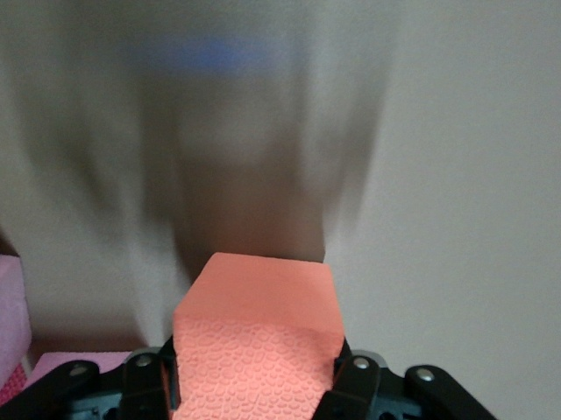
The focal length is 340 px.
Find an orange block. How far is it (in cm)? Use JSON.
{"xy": [259, 334], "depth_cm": 11.5}
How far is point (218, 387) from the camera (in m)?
0.120
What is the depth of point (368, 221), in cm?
17.0
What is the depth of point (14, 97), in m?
0.126
